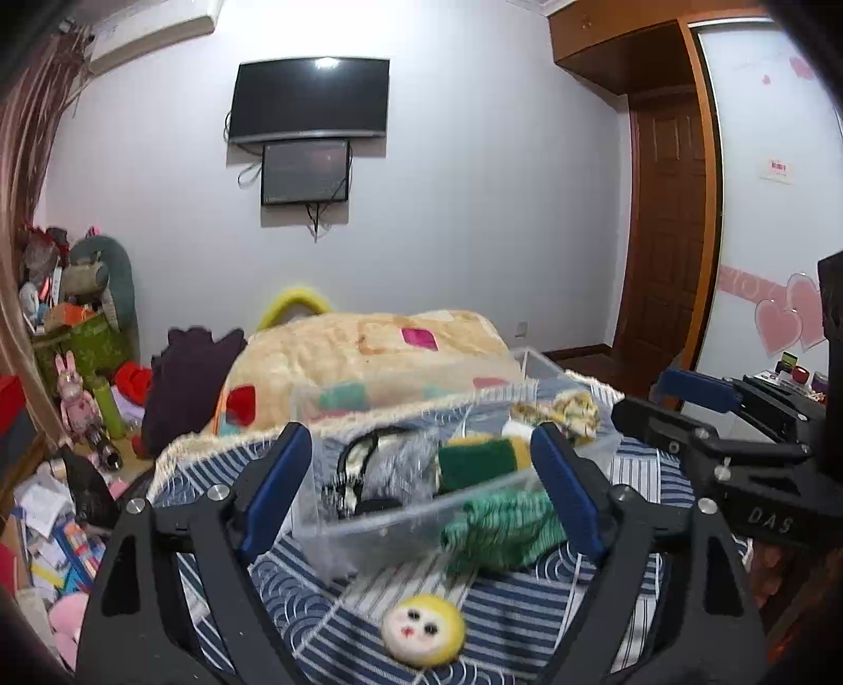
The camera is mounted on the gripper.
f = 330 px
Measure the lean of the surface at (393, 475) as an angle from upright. 87°
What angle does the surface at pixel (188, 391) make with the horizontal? 28°
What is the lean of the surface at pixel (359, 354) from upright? 84°
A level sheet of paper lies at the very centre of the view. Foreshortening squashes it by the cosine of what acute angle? 64°
